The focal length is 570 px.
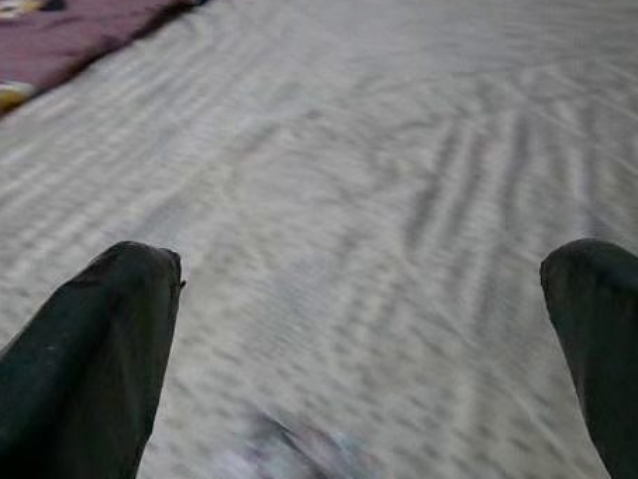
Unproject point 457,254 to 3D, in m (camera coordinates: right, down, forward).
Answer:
(0.111, 0.012, 0.462)

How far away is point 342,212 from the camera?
507mm

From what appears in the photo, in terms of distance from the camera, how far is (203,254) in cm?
46.5

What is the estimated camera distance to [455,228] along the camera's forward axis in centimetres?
48.6

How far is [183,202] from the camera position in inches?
20.52

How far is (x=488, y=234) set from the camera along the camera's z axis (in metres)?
0.48

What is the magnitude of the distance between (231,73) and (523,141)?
14.66 inches

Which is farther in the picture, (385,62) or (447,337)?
(385,62)

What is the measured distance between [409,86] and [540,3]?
1.348ft

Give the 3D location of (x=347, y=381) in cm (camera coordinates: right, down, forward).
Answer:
(1.8, 9.1, 36.9)

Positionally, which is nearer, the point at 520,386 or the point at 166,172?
the point at 520,386

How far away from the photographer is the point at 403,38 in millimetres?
824

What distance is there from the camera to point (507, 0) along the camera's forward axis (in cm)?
95.5

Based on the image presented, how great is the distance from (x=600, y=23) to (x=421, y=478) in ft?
2.69

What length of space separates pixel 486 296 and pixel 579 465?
0.441 feet

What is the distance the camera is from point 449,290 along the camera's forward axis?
0.43 m

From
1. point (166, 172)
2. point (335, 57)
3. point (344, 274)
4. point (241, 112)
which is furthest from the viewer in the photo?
point (335, 57)

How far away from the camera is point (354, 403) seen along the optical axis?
1.169 ft

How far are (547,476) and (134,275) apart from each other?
309 mm

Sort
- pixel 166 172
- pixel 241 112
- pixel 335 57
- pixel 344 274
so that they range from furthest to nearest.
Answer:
pixel 335 57 > pixel 241 112 > pixel 166 172 > pixel 344 274

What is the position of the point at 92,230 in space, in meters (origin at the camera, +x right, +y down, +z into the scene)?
(-0.195, -0.008, 0.493)

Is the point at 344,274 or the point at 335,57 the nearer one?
the point at 344,274

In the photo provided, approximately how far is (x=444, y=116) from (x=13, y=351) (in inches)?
24.50
